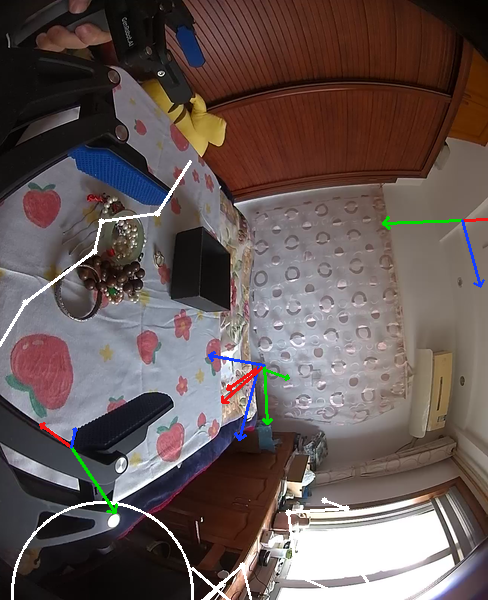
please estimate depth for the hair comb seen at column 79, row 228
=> 0.21 metres
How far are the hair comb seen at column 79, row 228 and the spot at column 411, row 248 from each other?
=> 2.55 metres
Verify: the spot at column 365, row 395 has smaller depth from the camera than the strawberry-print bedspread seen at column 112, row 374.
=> No
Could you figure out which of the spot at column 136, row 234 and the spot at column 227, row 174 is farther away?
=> The spot at column 227, row 174
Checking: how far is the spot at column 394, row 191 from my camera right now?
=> 1.88 metres
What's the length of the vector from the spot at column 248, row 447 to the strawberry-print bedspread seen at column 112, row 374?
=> 1.87 metres
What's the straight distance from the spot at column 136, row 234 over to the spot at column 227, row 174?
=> 1.17 metres
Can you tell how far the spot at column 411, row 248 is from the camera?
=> 1.79 metres
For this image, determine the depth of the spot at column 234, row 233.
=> 1.39 metres
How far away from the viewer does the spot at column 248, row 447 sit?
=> 1.68 metres
